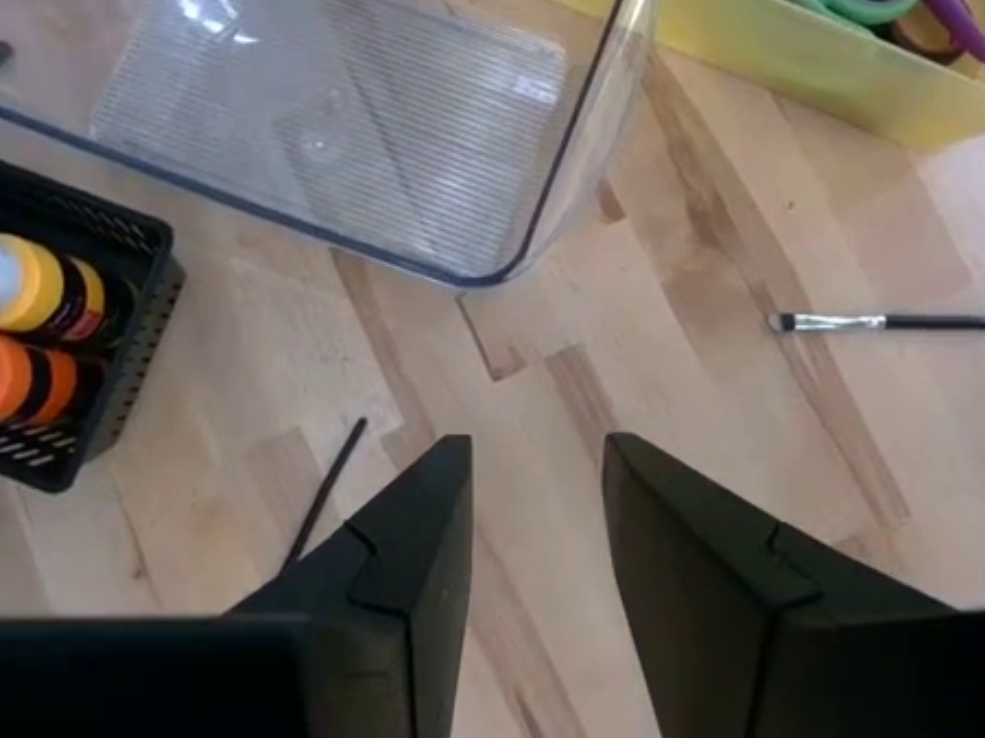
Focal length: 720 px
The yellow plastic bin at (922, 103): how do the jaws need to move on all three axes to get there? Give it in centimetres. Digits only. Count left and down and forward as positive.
[-16.8, -5.0, 21.3]

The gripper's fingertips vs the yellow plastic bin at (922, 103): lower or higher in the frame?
lower

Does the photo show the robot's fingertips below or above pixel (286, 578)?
above

